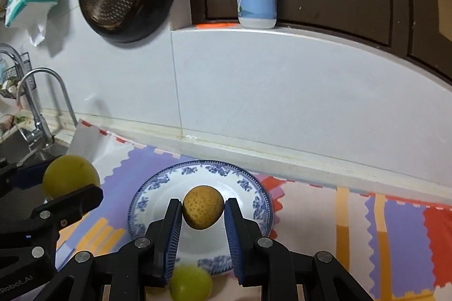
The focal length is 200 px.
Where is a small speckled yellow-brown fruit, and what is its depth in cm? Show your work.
Pixel: (203, 211)
Edges: (186, 223), (218, 191)
Size in the image = sqrt((218 - 186)**2 + (223 - 191)**2) = 45 px
True size ~ 2.8 cm
Distance = focal length * true size / size in the image = 200 * 2.8 / 45 = 12.4 cm
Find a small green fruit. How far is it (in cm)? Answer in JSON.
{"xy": [190, 285], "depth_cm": 16.8}
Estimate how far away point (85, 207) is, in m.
0.115
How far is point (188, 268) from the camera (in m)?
0.186
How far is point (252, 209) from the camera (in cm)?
29.2
